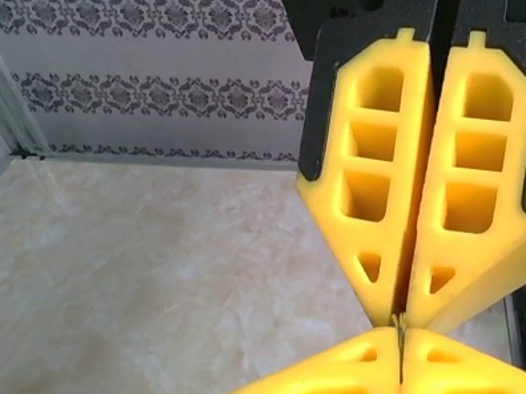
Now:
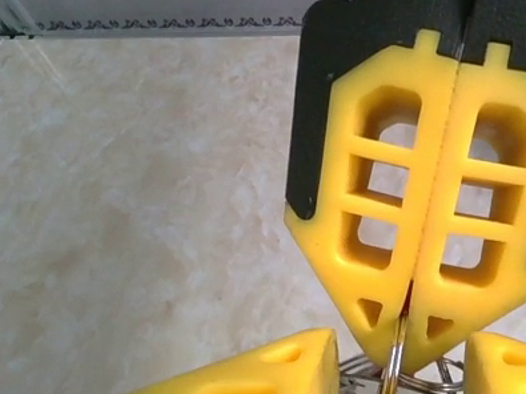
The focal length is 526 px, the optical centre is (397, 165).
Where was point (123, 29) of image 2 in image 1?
[130, 155]
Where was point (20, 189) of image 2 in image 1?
[3, 308]
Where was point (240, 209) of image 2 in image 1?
[223, 340]
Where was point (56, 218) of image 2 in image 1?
[34, 341]
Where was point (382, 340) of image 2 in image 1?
moved
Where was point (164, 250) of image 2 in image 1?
[140, 381]
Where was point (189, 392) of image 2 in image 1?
on the gripper
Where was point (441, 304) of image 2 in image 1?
moved
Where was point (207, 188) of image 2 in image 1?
[192, 316]
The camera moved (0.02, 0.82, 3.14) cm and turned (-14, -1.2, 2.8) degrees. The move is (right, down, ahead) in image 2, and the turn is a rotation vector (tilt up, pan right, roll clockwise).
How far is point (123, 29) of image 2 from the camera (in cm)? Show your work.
In image 1: (130, 155)
Lens distortion: small
Corrected for the turn = (130, 155) rotated by (14, 1.2, -2.8) degrees = (132, 37)
Parallax in x = 132 − 123 = 9 px, too small to triangulate
Depth ≈ 81.6 cm
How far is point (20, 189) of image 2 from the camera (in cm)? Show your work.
In image 1: (3, 308)
Lens distortion: too large to triangulate
Depth ≈ 58.9 cm
